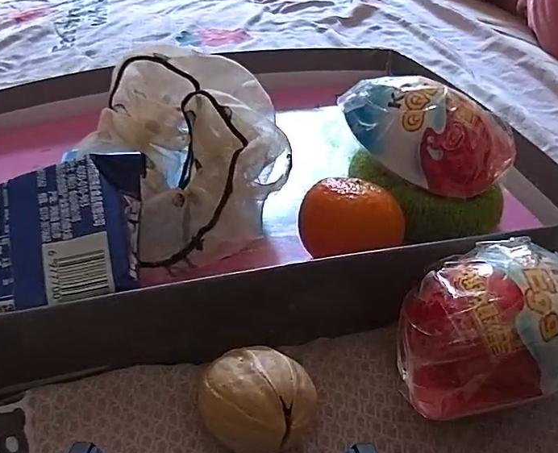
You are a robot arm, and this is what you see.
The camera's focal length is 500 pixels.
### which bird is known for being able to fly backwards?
the hummingbird

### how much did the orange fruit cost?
i can't tell its price from a photo.

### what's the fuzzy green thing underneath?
a plastic-wrapped blue and red package

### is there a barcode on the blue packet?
yes, there's a barcode on the blue packet.

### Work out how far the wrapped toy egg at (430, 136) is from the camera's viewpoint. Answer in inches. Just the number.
7.4

